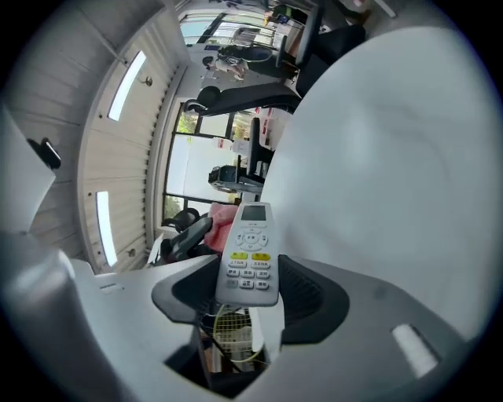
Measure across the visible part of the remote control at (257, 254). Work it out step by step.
True size ≈ 4.7 cm
Endpoints: (223, 252), (278, 256)
Size in the image = √((278 − 223)² + (256 − 252)²) = 55 px
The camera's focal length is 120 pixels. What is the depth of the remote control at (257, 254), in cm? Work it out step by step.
Distance = focal length × true size ÷ size in the image = 120 × 4.7 ÷ 55 = 10.3 cm
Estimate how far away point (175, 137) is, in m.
2.825
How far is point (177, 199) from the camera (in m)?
3.132
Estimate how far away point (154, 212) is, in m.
2.817
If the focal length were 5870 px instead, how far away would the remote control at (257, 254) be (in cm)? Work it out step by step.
Distance = focal length × true size ÷ size in the image = 5870 × 4.7 ÷ 55 = 501.6 cm
